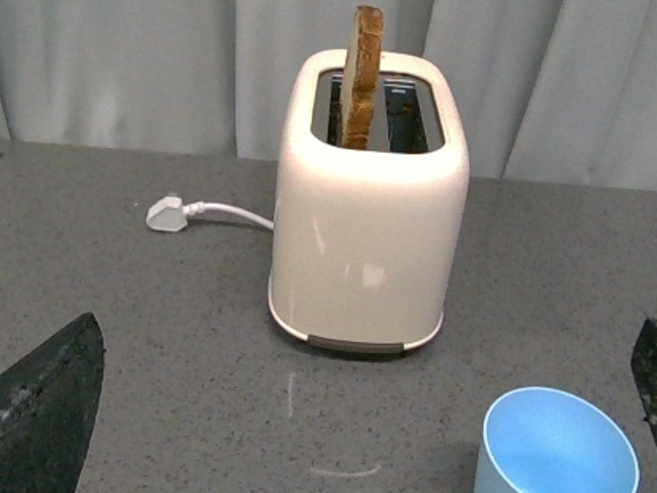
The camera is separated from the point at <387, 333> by 46.4 centimetres.
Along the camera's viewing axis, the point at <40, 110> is 72.7 centimetres out.
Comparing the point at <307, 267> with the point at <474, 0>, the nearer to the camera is the point at <307, 267>.
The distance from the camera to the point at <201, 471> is 39.9 centimetres.
